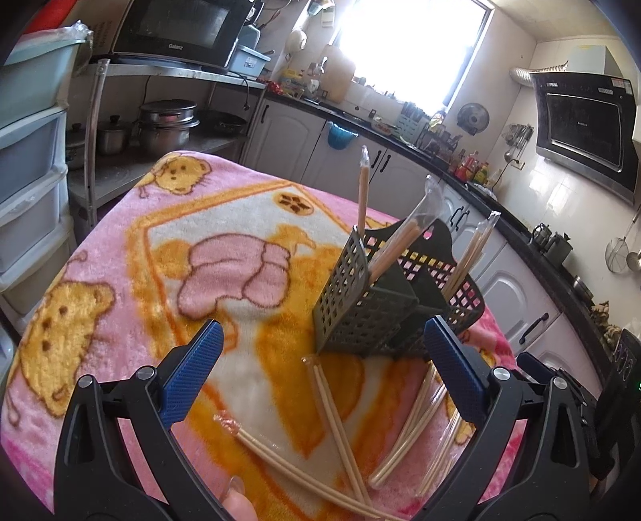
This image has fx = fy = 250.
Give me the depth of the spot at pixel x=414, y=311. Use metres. Looks like 0.228 m.
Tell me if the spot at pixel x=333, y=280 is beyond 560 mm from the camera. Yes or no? no
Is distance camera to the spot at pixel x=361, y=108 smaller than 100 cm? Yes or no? no
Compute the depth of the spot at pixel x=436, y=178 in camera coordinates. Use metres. 1.441 m or so.
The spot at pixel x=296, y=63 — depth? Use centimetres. The depth is 152.7 cm.
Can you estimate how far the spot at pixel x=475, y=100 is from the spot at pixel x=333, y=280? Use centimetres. Around 226.7 cm.
